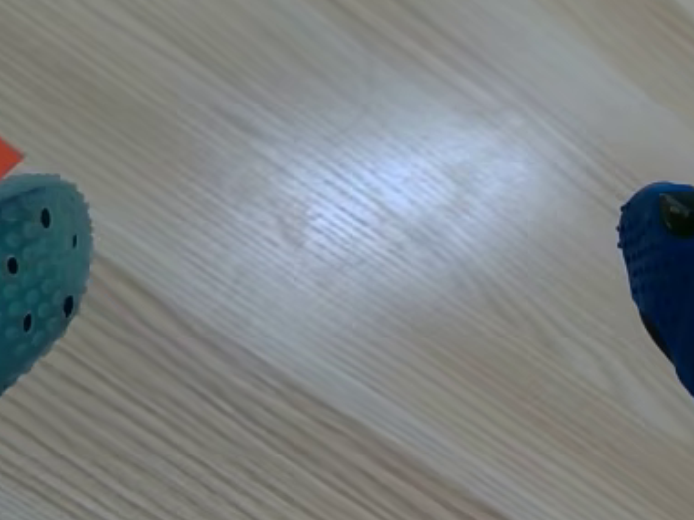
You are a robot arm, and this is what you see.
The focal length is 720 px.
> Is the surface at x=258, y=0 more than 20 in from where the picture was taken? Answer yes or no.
no
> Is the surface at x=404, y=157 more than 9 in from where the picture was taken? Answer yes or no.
yes
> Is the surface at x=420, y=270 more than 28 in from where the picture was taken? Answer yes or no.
no
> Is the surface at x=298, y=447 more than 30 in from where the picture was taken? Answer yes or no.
no
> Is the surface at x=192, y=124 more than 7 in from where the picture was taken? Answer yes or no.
yes
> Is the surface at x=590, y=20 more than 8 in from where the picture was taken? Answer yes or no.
yes
